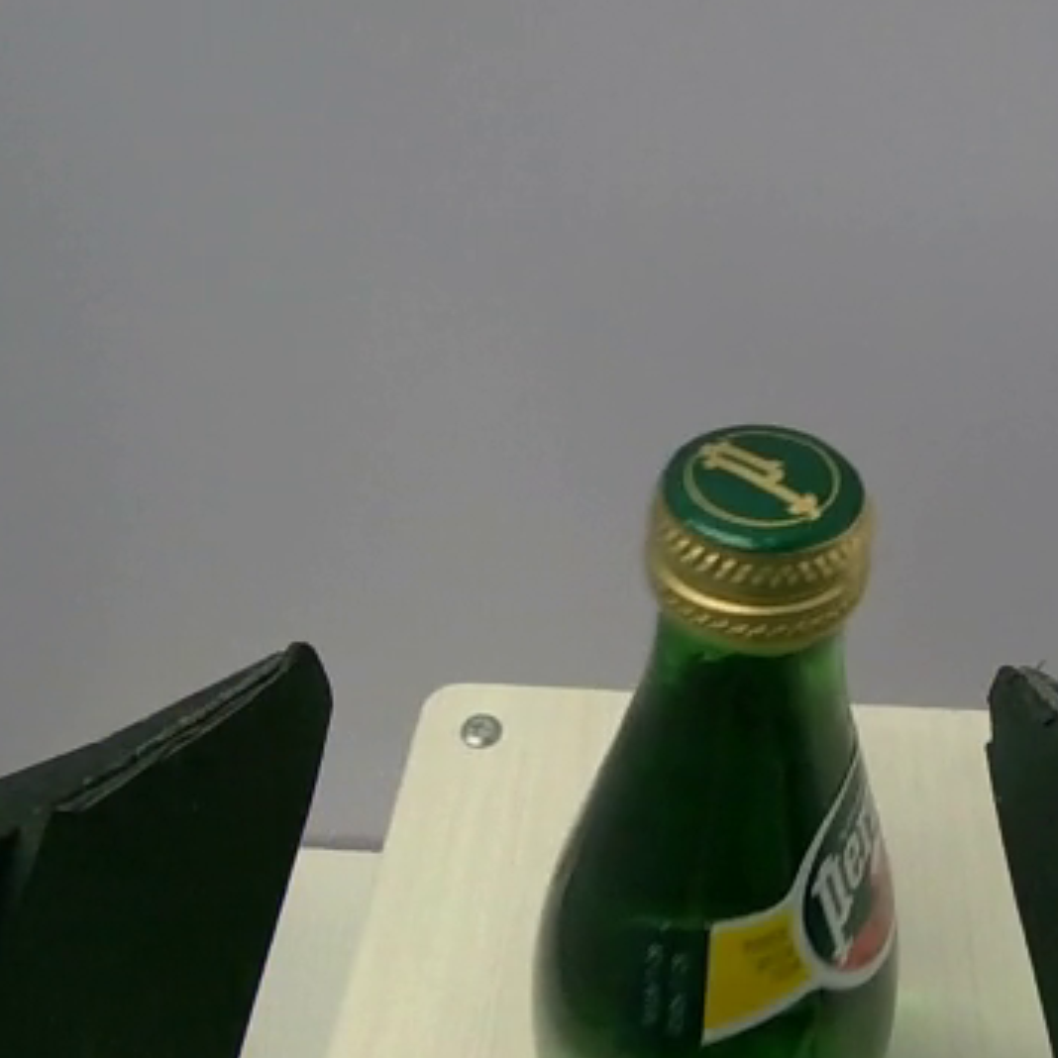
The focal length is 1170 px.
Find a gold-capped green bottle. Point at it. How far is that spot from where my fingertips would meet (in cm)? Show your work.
Where the fingertips would meet: pixel (653, 687), depth ~ 14.9 cm
Gold-capped green bottle: pixel (714, 979), depth ~ 17.2 cm
Ahead = object depth - fingertip depth = 17.2 - 14.9 = 2.3 cm
Right of the fingertips ~ 0.8 cm
Down from the fingertips ~ 4.6 cm
Total distance = sqrt(ahead**2 + right**2 + down**2) = sqrt(2.3**2 + 0.8**2 + 4.6**2) = 5.2 cm
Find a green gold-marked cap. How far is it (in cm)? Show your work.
Location: (759, 512)
Edge pixels: (744, 650), (776, 430)
Span in the image = sqrt((776 - 744)**2 + (650 - 430)**2) = 222 px
Physical span ~ 2.8 cm
Depth = focal length * physical span / span in the image = 1170 * 2.8 / 222 = 14.8 cm
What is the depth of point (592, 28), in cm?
38.9
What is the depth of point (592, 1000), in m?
0.185
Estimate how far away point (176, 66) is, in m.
0.402
